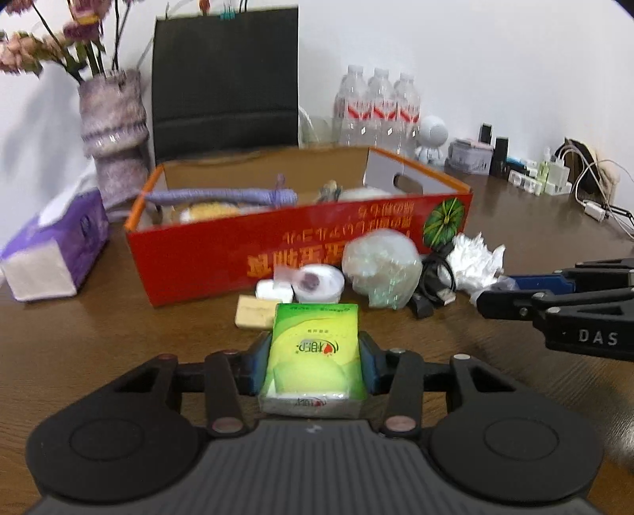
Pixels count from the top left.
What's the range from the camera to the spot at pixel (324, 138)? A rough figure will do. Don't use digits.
fifty-nine centimetres

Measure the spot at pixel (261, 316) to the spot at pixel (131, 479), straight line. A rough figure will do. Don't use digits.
seventeen centimetres

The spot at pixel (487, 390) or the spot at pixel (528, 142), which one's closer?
the spot at pixel (487, 390)

